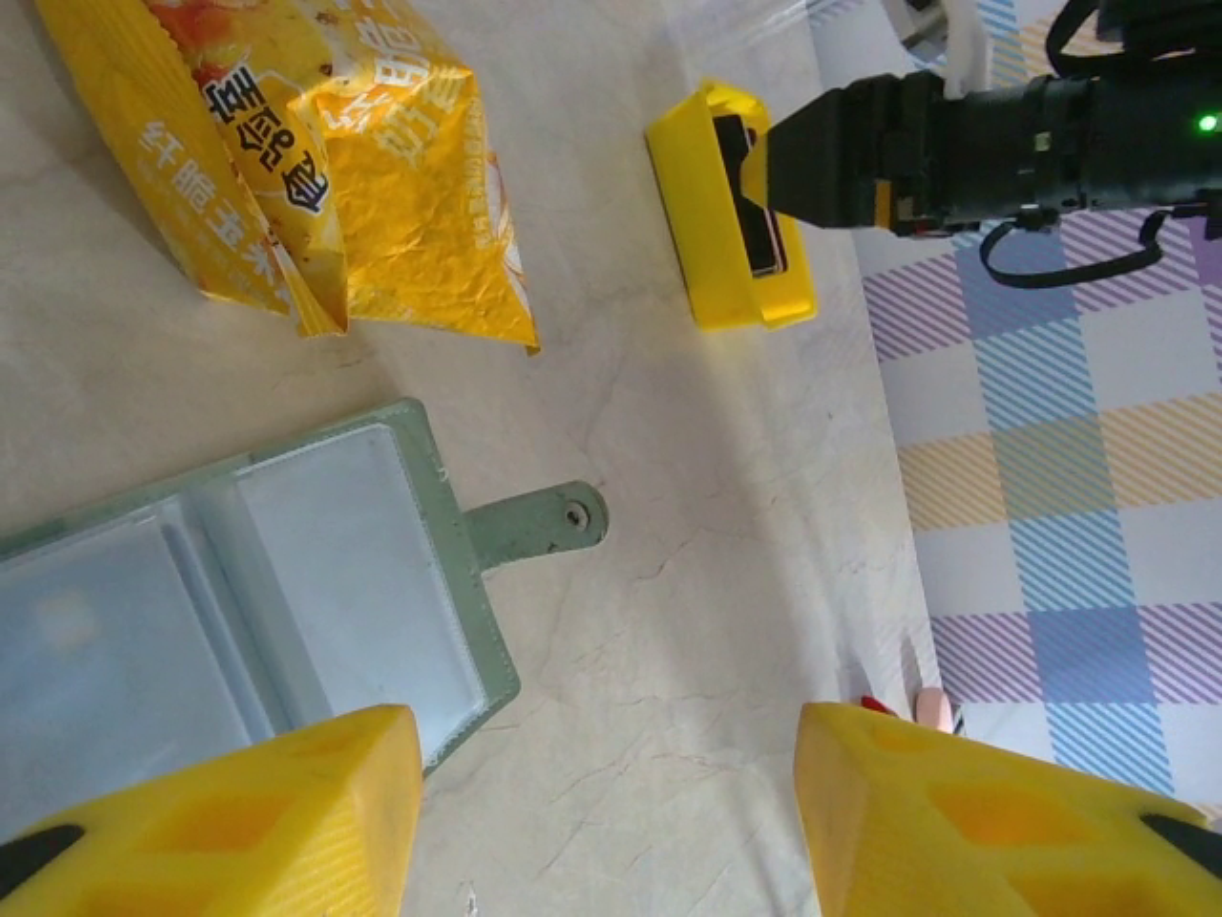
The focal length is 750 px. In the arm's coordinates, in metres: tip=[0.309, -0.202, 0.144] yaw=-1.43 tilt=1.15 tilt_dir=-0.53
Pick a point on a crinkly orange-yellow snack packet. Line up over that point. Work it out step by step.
Crinkly orange-yellow snack packet: pixel (298, 142)
Going straight down, the gripper lands at: (164, 742)
Offset right in the image ≈ -0.022 m (measured parallel to the ground, though from here the point appears right of the landing spot)
Offset up in the image ≈ 0.108 m
Image right, in the arm's axes = (cos(yaw), sin(yaw)) = (cos(-1.43), sin(-1.43)) = (0.140, -0.990)
Image up, in the arm's axes = (-sin(yaw), cos(yaw)) = (0.990, 0.140)
Move = offset right · image right + offset up · image up = -0.022 · (0.140, -0.990) + 0.108 · (0.990, 0.140) = (0.104, 0.037) m
New position = tip + move = (0.309, -0.202) + (0.104, 0.037) = (0.413, -0.165) m
Distance to move = √(0.104² + 0.037²) = 0.110 m
Already lined up (within 0.02 m)? 0.110 ≥ 0.02, so no
